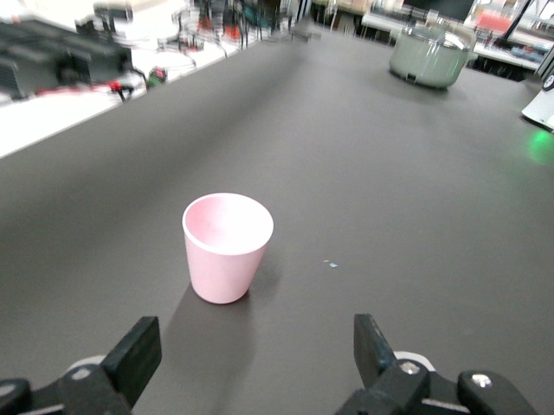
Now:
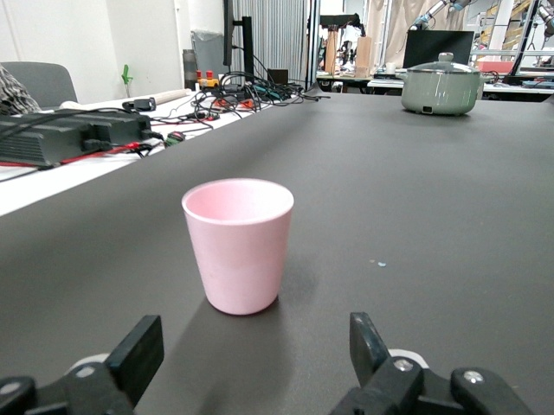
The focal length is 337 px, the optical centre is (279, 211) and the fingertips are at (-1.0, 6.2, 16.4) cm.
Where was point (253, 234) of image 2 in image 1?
[239, 260]
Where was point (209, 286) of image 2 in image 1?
[196, 282]
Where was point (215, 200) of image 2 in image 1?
[209, 217]
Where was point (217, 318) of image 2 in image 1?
[200, 305]
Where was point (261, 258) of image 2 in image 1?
[242, 272]
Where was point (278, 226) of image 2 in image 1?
[259, 252]
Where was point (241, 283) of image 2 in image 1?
[222, 284]
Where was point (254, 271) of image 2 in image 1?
[234, 277]
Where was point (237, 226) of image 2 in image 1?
[229, 255]
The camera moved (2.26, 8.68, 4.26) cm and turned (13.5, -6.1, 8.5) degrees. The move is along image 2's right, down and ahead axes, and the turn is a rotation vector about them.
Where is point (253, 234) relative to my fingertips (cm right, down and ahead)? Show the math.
In image 1: (239, 260)
Lens distortion: small
Corrected for the turn = (239, 260) rotated by (-13.5, 6.1, -8.5) degrees = (288, 348)
Shift in y = 348 − 234 = 114 px
Pixels from centre = 348 − 211 = 137 px
Depth = (focal length × move down − pixels from centre × move ahead) ÷ shift = (337 × 8.68 − 137 × 4.26) ÷ 114 = (2925.16 − 583.62) ÷ 114 = 2341.54 ÷ 114 = 20.5 cm
Right of the camera = (x − centre x) × depth ÷ focal length = (253 − 279) × 20.5 ÷ 337 = -1.6 cm
Down from the camera = (y − centre y) × depth ÷ focal length = (234 − 211) × 20.5 ÷ 337 = 1.4 cm
From the fingertips = (right, down, depth) − fingertips = (-1.6, 1.4, 20.5) − (-1.0, 6.2, 16.4) = (-0.6, -4.8, 4.1) cm
Would the fingertips close on that exact spot? no
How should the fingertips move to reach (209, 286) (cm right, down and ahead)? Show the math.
In image 1: (196, 282)
Lens distortion: small
Corrected for the turn = (196, 282) rotated by (-13.5, 6.1, -8.5) degrees = (246, 378)
Shift in y = 378 − 286 = 92 px
Pixels from centre = 378 − 211 = 167 px
Depth = (focal length × move down − pixels from centre × move ahead) ÷ shift = (337 × 8.68 − 167 × 4.26) ÷ 92 = (2925.16 − 711.42) ÷ 92 = 2213.74 ÷ 92 = 24.1 cm
Right of the camera = (x − centre x) × depth ÷ focal length = (209 − 279) × 24.1 ÷ 337 = -5.0 cm
Down from the camera = (y − centre y) × depth ÷ focal length = (286 − 211) × 24.1 ÷ 337 = 5.4 cm
From the fingertips = (right, down, depth) − fingertips = (-5.0, 5.4, 24.1) − (-1.0, 6.2, 16.4) = (-4.0, -0.8, 7.7) cm
Would the fingertips close on that exact spot? no
